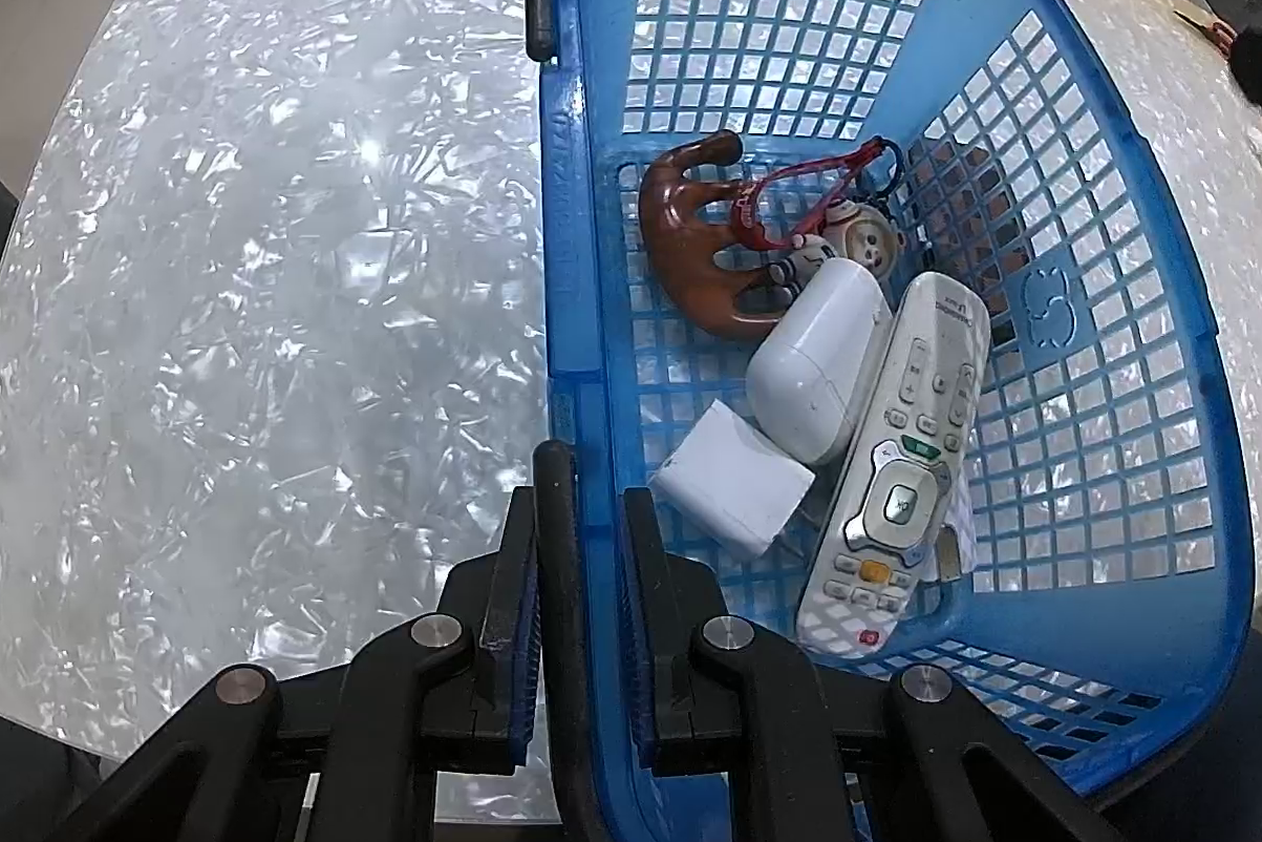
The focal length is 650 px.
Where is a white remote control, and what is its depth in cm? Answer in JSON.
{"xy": [896, 463], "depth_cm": 20.0}
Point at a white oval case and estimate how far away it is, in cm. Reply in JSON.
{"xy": [811, 371], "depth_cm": 20.5}
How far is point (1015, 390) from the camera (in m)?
0.205
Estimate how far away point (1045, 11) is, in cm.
16.5
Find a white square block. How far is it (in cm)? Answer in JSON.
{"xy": [735, 484], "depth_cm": 20.6}
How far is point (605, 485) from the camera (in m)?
0.102
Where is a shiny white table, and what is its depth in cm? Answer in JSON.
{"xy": [259, 277], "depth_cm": 25.6}
